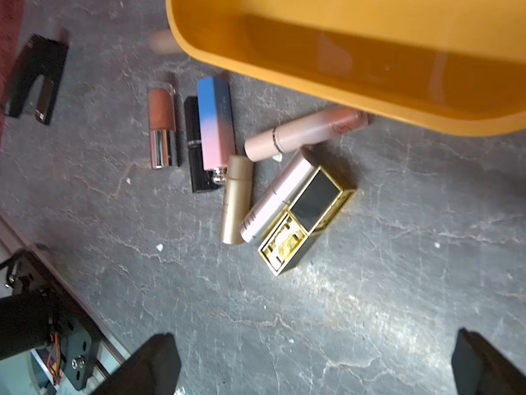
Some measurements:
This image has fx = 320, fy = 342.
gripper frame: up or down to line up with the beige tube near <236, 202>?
down
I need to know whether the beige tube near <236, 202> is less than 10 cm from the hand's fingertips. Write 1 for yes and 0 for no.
0
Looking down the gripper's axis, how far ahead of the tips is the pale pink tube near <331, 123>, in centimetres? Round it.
14 cm
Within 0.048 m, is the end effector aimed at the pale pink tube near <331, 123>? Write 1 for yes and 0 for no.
1
